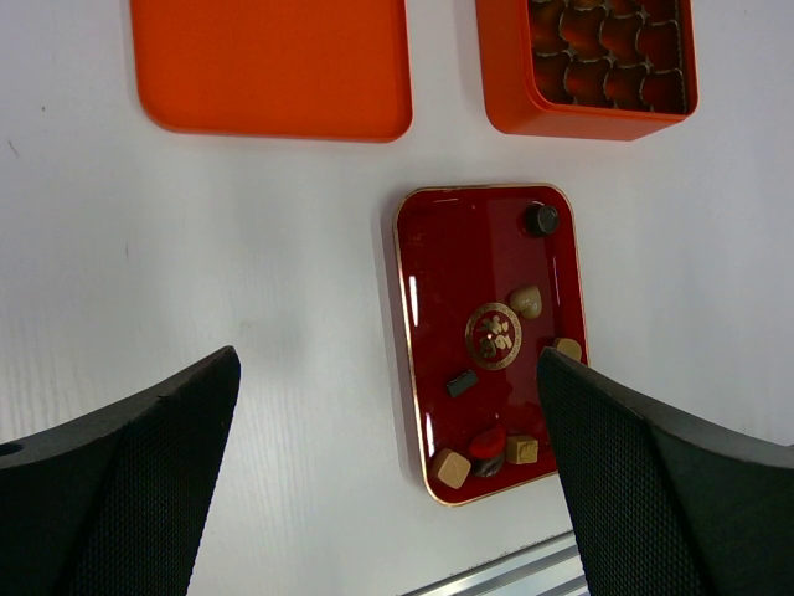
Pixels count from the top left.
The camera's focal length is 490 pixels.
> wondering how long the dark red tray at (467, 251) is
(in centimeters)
Approximately 23.9 centimeters
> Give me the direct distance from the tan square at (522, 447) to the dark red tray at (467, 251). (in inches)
Approximately 6.5 inches
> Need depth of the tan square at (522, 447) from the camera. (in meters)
Approximately 0.391 meters
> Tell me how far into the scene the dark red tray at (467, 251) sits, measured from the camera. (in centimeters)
Approximately 39.0 centimeters
